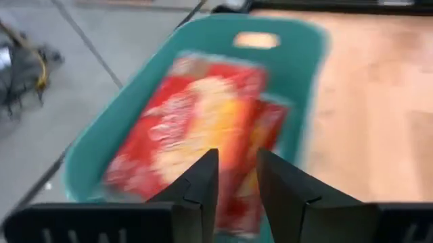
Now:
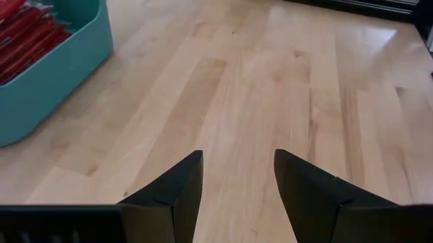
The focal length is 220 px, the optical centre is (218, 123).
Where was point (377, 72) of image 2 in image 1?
out of view
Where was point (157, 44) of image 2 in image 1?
[340, 96]
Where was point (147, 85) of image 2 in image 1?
[363, 154]
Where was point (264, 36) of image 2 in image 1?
out of view
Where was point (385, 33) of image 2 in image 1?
out of view
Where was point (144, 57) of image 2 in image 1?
[336, 115]
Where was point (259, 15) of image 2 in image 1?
out of view
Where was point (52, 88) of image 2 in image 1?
hidden
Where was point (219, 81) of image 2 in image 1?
out of view
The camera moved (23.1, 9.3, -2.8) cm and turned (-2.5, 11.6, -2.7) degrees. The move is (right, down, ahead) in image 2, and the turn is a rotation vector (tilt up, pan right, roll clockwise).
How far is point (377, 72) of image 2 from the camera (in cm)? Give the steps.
Match in image 1: out of view, so can't triangulate
Depth ≈ 39.1 cm
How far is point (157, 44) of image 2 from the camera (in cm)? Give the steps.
Match in image 1: (340, 96)
Lens distortion: small
With the camera's turn undone = (340, 96) rotated by (2.5, -11.6, 2.7) degrees = (289, 93)
Disparity in x = 289 - 157 = 132 px
Pixels from centre = 289 - 218 = 71 px
Depth = (focal length * move right - pixels from centre * move ahead) / disparity = (220 * 23.1 - 71 * (-2.8)) / 132 = (5082 - (-198.8)) / 132 = 5280.8 / 132 = 40.0 cm
